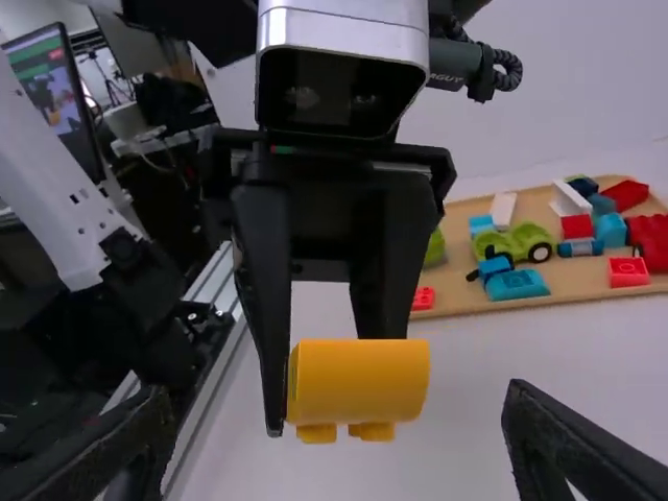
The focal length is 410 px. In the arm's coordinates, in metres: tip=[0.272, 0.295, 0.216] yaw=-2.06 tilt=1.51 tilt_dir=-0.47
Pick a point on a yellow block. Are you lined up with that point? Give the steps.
Yellow block: pixel (358, 381)
Spot straight below the gripper: (338, 405)
Error right in the image ≈ 0.006 m
Error up in the image ≈ 0.000 m
Image right, in the arm's axes = (cos(yaw), sin(yaw)) = (cos(-2.06), sin(-2.06)) = (-0.470, -0.883)
Image up, in the arm's axes = (-sin(yaw), cos(yaw)) = (0.883, -0.470)
Move = error right * image right + error up * image up = 0.006 * (-0.470, -0.883) + 0.000 * (0.883, -0.470) = (-0.003, -0.005) m
New position = tip + move = (0.272, 0.295) + (-0.003, -0.005) = (0.269, 0.290) m
Distance to move = sqrt((-0.003)^2 + (-0.005)^2) = 0.006 m
Lined up (within 0.02 m)? 0.006 < 0.02, so yes
